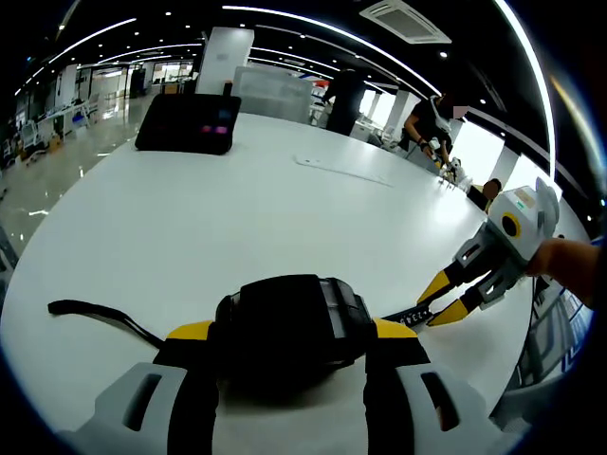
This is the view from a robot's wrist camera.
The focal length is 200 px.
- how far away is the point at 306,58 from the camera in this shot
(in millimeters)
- roughly 4298 mm
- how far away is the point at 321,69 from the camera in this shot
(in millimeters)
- roughly 4769 mm
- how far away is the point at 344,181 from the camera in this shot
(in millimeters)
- roughly 444 mm
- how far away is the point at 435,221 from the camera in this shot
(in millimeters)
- roughly 456 mm
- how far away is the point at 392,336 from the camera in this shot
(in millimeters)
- roughly 81 mm
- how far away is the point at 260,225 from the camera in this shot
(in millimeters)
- roughly 247 mm
